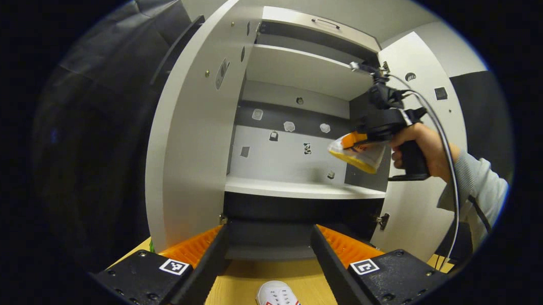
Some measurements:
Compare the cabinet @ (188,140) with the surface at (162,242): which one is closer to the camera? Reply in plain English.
Of the surface at (162,242) and the cabinet @ (188,140), the one nearer the lens is the surface at (162,242).
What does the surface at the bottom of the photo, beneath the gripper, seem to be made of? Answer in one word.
Wood
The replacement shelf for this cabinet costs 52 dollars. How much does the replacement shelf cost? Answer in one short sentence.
The replacement shelf costs 52 dollars.
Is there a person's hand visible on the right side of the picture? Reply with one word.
Yes
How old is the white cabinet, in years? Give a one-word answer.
Unknown
